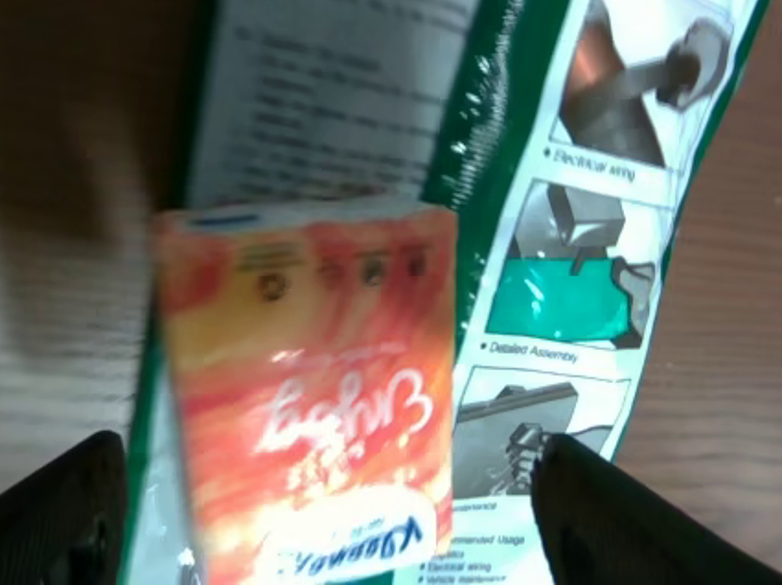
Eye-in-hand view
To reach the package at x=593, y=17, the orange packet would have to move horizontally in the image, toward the right.
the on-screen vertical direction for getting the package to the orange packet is down
